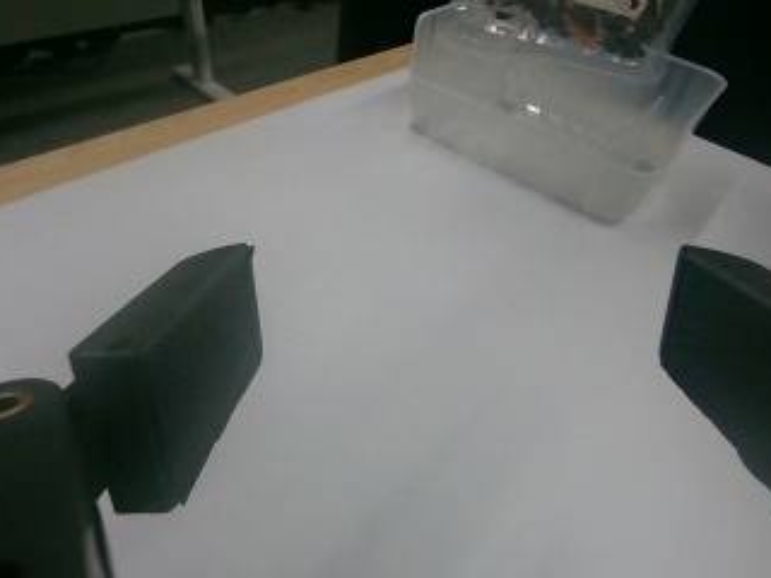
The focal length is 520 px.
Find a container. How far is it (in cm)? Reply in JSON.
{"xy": [569, 114], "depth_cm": 48.5}
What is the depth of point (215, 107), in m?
0.479
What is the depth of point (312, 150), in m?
0.424
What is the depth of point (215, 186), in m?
0.373
